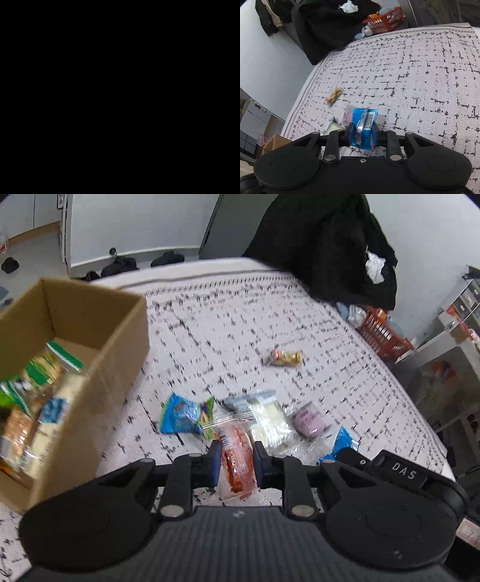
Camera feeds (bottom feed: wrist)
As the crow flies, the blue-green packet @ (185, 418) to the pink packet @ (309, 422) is 13.9 centimeters.
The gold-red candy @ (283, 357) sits 29.9 centimeters from the camera.
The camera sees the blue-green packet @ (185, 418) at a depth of 20.0 centimeters.
